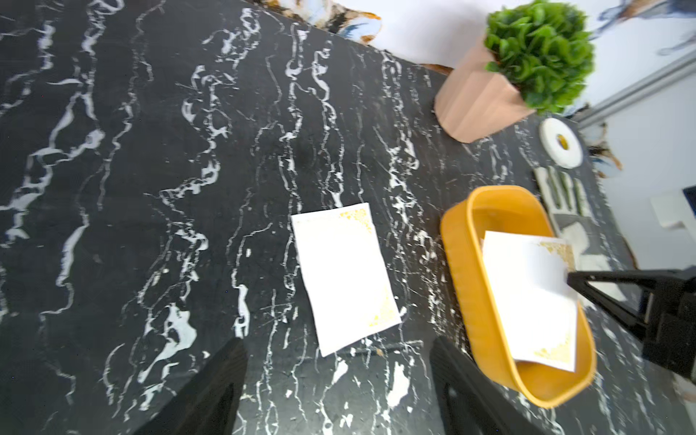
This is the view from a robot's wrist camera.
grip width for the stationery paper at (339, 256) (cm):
10.0
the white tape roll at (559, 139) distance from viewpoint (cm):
56.6
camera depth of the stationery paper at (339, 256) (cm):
28.5
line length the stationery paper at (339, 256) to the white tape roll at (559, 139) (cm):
62.0
